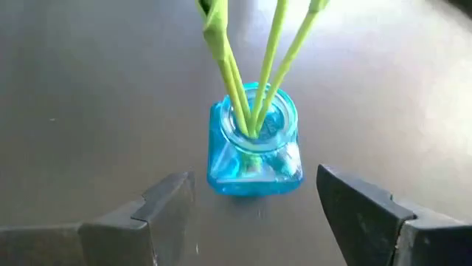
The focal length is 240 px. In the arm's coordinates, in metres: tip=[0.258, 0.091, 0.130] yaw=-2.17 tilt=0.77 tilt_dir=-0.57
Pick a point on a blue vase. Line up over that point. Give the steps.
Blue vase: at (254, 144)
Going straight down, the gripper lands at: (255, 209)
Gap right in the image ≈ -0.003 m
Gap up in the image ≈ 0.024 m
Image right, in the arm's axes = (cos(yaw), sin(yaw)) = (cos(-2.17), sin(-2.17)) = (-0.564, -0.826)
Image up, in the arm's axes = (-sin(yaw), cos(yaw)) = (0.826, -0.564)
Move = gap right × image right + gap up × image up = -0.003 × (-0.564, -0.826) + 0.024 × (0.826, -0.564) = (0.022, -0.011) m
Target = tip + move = (0.258, 0.091) + (0.022, -0.011) = (0.280, 0.080) m
Length of the move = √(0.022² + (-0.011)²) = 0.025 m
Lined up before moving (within 0.02 m)? 0.025 ≥ 0.02, so no
